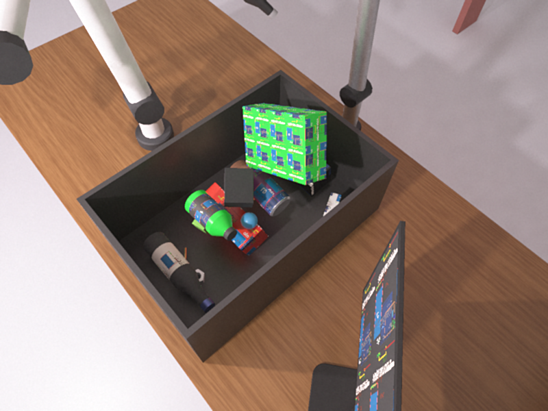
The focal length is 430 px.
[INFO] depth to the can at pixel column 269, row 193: 40.2 inches
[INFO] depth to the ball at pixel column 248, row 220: 39.6 inches
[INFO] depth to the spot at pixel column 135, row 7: 63.6 inches
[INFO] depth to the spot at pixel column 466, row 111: 85.9 inches
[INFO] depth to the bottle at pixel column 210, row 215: 37.7 inches
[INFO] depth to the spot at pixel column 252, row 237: 40.6 inches
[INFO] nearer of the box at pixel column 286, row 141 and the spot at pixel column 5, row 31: The spot at pixel column 5, row 31
